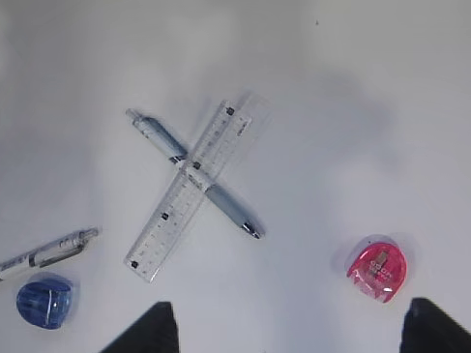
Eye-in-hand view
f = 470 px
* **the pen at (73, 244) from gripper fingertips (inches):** 12.9
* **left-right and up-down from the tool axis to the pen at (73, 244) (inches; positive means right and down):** -6.8, 4.4
